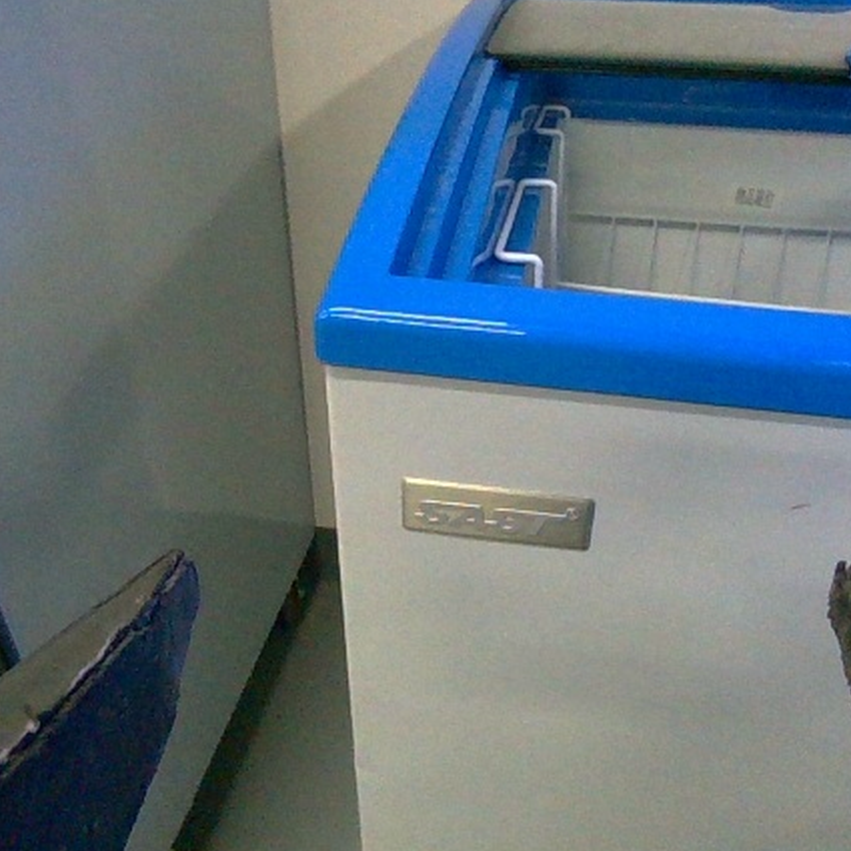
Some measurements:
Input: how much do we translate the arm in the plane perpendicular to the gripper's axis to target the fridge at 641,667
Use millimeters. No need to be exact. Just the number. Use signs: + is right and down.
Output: [75, 188]
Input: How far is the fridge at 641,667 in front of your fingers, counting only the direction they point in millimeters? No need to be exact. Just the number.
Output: 159
